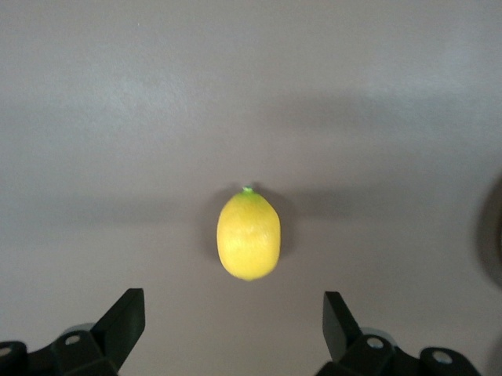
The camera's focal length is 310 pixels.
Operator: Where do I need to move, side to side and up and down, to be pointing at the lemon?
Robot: Right 0.6 centimeters / up 1.2 centimeters
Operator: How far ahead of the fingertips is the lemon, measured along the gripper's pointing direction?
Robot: 11.2 centimeters
